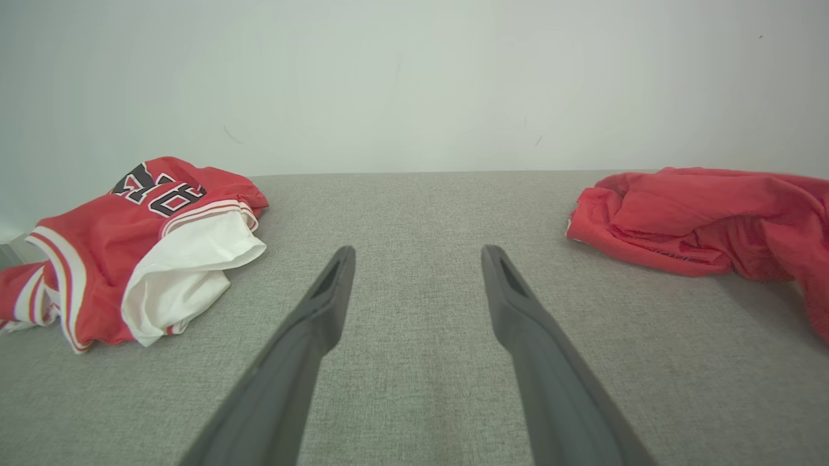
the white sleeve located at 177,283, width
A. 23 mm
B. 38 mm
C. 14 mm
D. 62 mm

D.

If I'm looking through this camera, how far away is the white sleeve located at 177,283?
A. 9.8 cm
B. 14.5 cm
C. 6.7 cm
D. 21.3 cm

D.

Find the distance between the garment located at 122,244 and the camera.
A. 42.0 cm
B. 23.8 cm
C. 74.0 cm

B.

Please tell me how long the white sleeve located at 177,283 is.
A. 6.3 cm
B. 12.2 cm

B.

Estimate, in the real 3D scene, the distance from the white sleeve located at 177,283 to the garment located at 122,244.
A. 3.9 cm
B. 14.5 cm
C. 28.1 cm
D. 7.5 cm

D.

